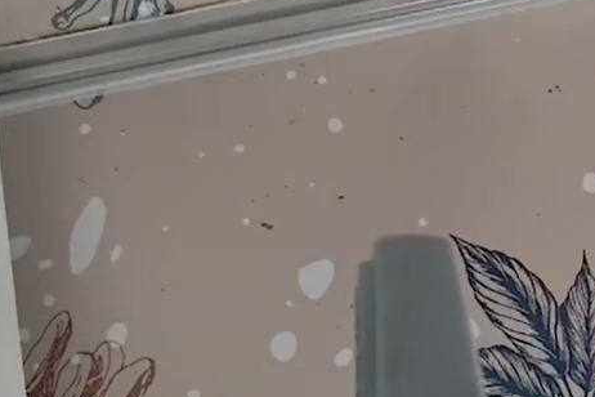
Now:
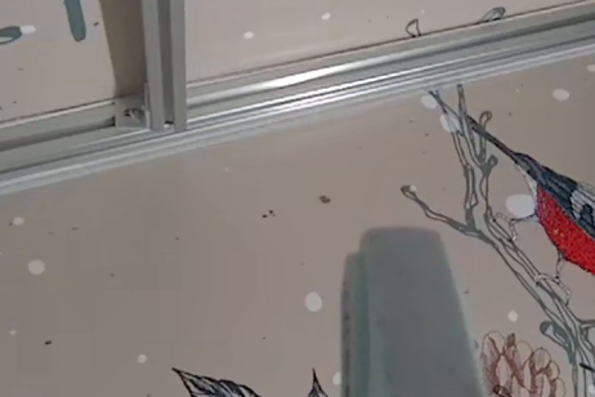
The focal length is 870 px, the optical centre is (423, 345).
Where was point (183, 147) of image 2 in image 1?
[478, 15]
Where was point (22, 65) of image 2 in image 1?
out of view
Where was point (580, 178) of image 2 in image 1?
out of view
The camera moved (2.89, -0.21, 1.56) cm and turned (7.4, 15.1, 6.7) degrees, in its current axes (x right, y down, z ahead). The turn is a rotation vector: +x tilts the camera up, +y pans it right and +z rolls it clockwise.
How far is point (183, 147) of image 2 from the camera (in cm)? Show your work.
In image 1: (478, 15)
Lens distortion: small, but non-square pixels can throw off triangulation
Depth ≈ 79.3 cm
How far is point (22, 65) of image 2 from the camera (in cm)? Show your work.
In image 1: out of view, so can't triangulate
Depth ≈ 68.7 cm
